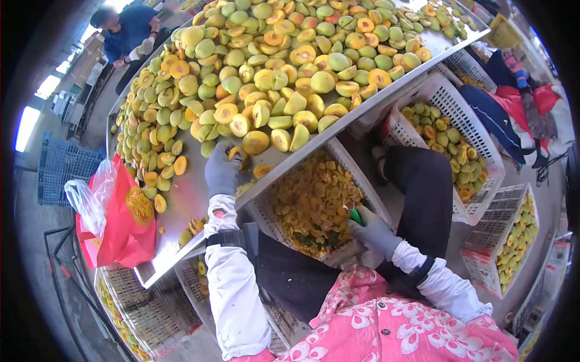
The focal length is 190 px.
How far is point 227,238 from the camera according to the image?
31.3 centimetres

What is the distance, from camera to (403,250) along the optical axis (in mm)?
308

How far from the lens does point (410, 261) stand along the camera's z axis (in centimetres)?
29.3

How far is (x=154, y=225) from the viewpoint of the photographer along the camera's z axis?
1.623 ft

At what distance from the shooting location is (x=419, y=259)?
28.8cm

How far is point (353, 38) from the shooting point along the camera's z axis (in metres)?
0.391

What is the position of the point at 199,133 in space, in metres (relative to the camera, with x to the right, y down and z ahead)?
(-0.264, -0.149, 0.432)

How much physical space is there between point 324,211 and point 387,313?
40.9 cm

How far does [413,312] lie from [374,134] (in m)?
0.713

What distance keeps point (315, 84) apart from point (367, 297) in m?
0.516

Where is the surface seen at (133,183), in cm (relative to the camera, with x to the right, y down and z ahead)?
(-54.6, -2.0, 43.7)

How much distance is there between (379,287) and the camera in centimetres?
36.0

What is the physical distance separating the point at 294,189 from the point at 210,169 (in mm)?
387

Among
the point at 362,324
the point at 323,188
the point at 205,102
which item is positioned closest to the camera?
the point at 362,324

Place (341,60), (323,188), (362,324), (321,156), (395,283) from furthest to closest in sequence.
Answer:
(321,156)
(323,188)
(341,60)
(395,283)
(362,324)

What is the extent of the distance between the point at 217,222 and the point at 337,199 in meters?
0.418

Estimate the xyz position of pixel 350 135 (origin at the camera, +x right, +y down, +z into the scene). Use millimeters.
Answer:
(228, -233, 758)

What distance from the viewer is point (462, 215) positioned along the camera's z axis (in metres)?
0.467

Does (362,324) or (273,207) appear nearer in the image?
(362,324)

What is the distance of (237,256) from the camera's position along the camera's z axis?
0.306m

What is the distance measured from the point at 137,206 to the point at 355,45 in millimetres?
803
